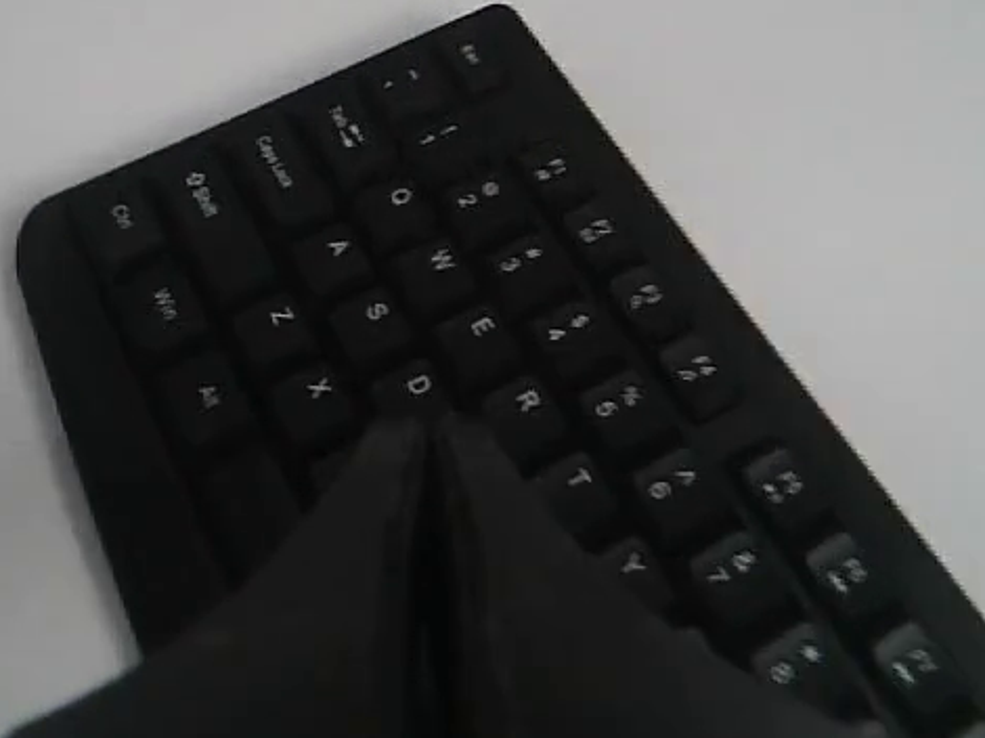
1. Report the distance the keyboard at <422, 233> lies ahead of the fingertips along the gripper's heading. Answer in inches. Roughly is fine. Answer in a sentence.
The remaining forward travel before the fingers are even with the keyboard at <422, 233> is 5 inches.
